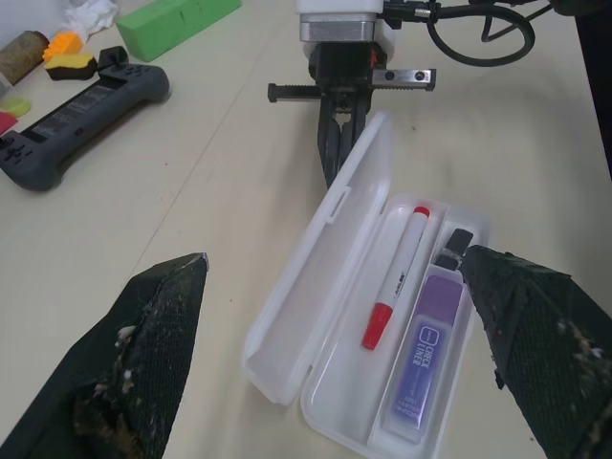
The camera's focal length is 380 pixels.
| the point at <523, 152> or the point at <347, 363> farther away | The point at <523, 152>. |
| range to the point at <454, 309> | 0.258 m. |
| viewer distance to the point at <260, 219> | 0.333 m. |
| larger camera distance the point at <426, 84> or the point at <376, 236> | The point at <376, 236>. |
